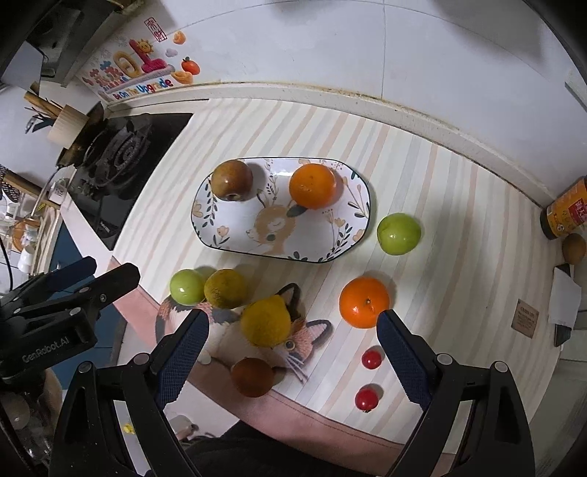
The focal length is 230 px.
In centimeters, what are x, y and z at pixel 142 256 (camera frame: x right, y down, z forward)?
(-30.3, 1.5, 39.0)

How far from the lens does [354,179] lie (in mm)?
302

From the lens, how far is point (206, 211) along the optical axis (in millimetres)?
358

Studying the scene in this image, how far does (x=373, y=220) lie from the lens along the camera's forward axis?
30.9 centimetres

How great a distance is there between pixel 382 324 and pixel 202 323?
8.7 centimetres

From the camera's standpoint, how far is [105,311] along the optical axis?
1049 millimetres

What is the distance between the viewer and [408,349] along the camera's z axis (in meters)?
0.074

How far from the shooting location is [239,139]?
40.4cm

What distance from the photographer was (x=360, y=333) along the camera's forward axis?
275 mm

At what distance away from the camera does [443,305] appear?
0.840 feet

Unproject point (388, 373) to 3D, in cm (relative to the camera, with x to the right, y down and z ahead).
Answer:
(13.0, 16.6, 25.1)

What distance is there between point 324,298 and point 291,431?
0.688 ft

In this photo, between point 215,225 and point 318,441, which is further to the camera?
point 215,225

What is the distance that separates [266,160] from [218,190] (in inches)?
3.67

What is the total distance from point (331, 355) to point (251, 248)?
0.182m

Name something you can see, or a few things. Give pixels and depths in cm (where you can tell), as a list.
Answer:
- small brown fruit (252, 377): 24.3 cm
- dull yellow citrus (225, 288): 27.3 cm
- sauce bottle (567, 213)
- yellow pear (266, 321): 25.0 cm
- oval patterned plate (235, 244): 32.5 cm
- brown pear (232, 180): 30.3 cm

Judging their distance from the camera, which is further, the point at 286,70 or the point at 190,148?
the point at 190,148

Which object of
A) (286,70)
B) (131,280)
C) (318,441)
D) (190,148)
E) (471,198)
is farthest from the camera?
(190,148)
